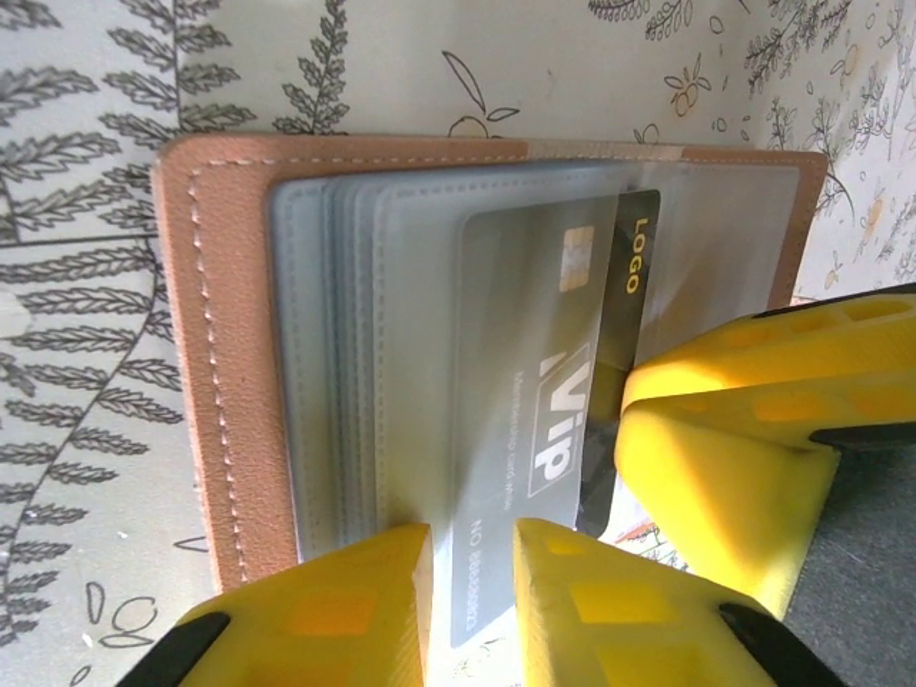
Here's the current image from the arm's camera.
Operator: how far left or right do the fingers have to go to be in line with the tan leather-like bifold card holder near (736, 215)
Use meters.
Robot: right: 0.063
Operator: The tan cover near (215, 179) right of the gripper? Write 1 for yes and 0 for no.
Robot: 0
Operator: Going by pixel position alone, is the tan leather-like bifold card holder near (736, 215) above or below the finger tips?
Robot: above
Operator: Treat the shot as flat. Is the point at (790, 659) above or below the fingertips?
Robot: below
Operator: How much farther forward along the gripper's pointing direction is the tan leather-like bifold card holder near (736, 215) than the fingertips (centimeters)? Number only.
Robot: 6.3
